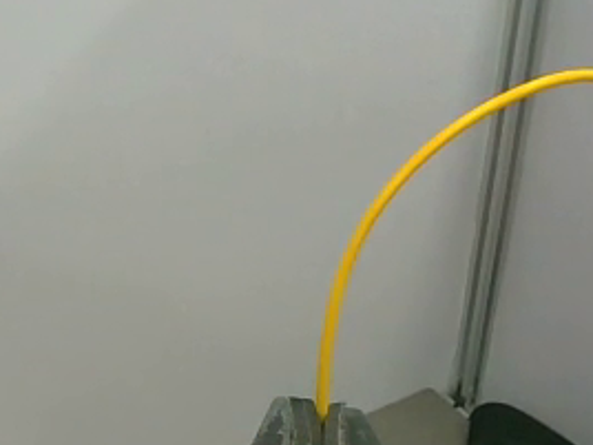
distance from the point at <452, 116> to the point at <583, 408> (cm)? Answer in JSON.
Answer: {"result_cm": 36}
Which of the point at <452, 116> and the point at <58, 195> is at the greater distance from the camera? Answer in JSON.
Answer: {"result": "point at <452, 116>"}
How far would I have to move to get from the point at <483, 313> to the point at <58, 195> in a straight line (cm)? Answer in JSON.
Answer: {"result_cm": 55}
